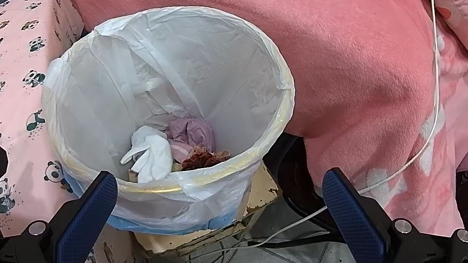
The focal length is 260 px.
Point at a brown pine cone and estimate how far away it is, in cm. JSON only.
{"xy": [203, 159], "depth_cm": 36.2}
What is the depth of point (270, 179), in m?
0.436
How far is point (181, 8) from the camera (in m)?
0.306
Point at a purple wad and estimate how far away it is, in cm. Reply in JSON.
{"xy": [192, 132], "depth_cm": 41.1}
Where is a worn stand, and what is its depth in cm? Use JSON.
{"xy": [260, 194], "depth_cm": 41.7}
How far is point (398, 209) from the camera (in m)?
0.292
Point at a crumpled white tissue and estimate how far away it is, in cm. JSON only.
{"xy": [151, 153], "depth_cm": 35.2}
